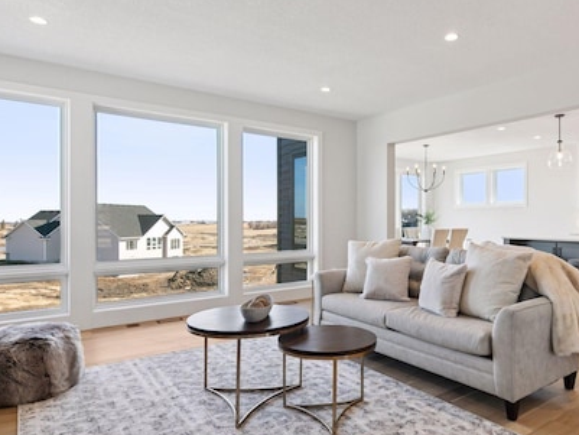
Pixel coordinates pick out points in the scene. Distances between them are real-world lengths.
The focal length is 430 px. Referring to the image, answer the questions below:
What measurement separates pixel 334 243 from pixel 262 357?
118 inches

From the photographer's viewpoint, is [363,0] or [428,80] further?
[428,80]

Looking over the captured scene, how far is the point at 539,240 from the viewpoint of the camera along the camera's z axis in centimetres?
561

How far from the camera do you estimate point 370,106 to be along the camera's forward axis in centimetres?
579

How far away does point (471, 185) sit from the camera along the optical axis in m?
9.64

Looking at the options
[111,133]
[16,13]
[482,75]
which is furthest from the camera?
[111,133]

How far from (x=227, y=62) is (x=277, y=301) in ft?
10.6

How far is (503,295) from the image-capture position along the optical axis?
265cm

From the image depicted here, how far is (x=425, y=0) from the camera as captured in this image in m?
2.95

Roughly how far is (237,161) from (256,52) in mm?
1864

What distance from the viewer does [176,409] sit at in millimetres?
2780

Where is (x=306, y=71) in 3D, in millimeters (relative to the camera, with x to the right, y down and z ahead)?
(210, -1528, 4552)

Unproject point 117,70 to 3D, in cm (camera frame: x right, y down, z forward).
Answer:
(-176, -154, 487)

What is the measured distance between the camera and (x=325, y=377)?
3.16 meters

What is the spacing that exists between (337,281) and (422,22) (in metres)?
2.40

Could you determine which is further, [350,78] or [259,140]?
[259,140]

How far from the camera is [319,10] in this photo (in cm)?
322

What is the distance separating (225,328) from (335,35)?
2.54 m

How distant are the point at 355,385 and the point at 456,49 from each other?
9.91 feet

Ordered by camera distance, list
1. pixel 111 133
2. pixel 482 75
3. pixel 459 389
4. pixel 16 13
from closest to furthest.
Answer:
pixel 459 389
pixel 16 13
pixel 482 75
pixel 111 133

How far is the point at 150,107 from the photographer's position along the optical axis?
17.3 feet

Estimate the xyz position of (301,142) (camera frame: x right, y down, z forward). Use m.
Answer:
(0.21, -1.11, 6.43)

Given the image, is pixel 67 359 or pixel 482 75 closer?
pixel 67 359
